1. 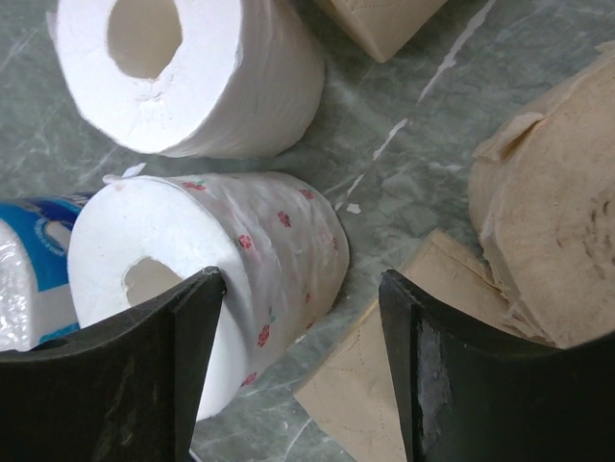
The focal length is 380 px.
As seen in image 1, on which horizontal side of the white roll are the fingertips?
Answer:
Right
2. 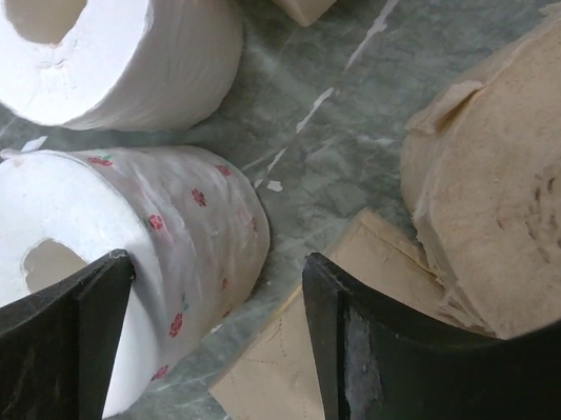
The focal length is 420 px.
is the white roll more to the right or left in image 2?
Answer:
Left
